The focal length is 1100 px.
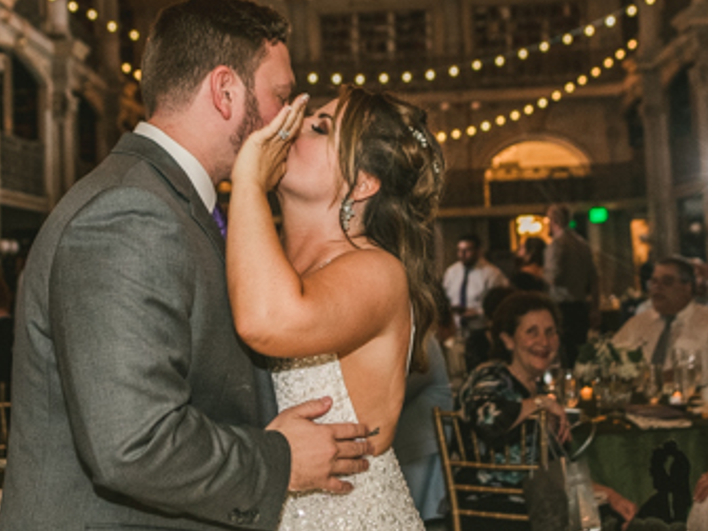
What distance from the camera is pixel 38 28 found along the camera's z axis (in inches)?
668

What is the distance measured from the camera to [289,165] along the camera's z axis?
6.73 ft

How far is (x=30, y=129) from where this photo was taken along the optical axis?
17.9 meters

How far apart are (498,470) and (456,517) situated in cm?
25

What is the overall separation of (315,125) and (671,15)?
19.9 meters

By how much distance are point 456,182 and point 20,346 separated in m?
23.3

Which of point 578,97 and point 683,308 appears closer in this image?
point 683,308

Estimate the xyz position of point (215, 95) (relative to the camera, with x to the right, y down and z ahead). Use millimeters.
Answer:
(-210, -258, 1661)

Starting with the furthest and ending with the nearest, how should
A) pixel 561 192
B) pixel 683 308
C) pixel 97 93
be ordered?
1. pixel 561 192
2. pixel 97 93
3. pixel 683 308

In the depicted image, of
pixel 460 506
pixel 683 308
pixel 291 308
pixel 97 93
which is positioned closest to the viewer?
pixel 291 308

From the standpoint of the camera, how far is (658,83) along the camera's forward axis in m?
21.1

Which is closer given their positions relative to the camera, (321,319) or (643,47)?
(321,319)

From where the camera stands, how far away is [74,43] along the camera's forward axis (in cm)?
1819

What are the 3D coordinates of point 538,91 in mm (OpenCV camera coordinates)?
(4084, -3872, 24498)

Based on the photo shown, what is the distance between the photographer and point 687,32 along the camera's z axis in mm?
18362

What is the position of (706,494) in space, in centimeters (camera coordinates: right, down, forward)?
(133, 86, 429)

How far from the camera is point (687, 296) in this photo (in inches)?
257

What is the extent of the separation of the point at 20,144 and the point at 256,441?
15822 mm

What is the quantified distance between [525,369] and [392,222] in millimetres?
3002

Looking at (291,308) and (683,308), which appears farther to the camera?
(683,308)

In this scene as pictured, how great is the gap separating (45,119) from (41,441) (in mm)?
16823

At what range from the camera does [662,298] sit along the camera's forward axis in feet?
21.3

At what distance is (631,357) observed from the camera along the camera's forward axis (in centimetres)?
542
